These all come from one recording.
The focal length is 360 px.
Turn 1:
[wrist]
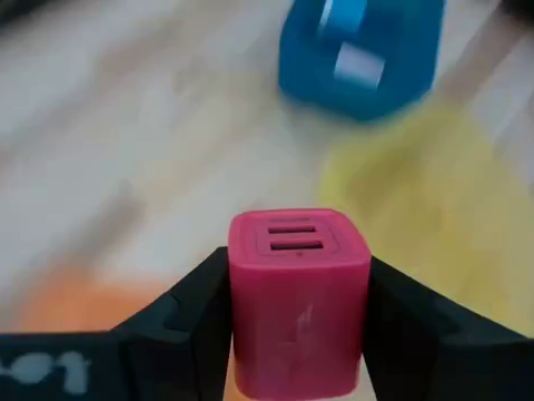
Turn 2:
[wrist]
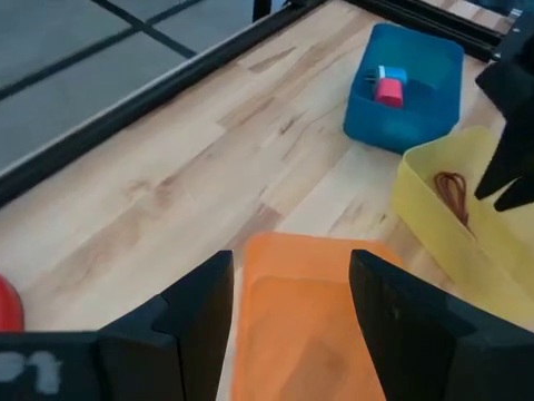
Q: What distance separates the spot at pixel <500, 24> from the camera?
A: 27.1 in.
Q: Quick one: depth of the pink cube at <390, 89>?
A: 18.8 in.
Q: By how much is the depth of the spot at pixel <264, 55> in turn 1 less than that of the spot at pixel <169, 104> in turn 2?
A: 4.8 in.
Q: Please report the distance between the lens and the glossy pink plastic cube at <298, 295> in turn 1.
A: 3.0 in.
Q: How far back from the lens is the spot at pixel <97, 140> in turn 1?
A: 11.6 in.
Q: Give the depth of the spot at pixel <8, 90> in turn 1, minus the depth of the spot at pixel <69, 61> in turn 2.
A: -60.8 in.
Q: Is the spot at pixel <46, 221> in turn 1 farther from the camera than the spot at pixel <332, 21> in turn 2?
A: Nope.
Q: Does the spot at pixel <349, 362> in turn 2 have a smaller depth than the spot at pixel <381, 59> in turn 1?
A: Yep.
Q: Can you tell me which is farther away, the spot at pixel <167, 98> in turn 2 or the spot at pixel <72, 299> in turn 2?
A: The spot at pixel <167, 98> in turn 2.
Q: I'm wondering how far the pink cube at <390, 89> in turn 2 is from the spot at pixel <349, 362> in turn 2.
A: 13.6 in.
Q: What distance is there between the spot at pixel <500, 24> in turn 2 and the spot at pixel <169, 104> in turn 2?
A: 25.5 in.
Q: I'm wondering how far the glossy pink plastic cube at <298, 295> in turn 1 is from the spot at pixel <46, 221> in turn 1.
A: 10.0 in.
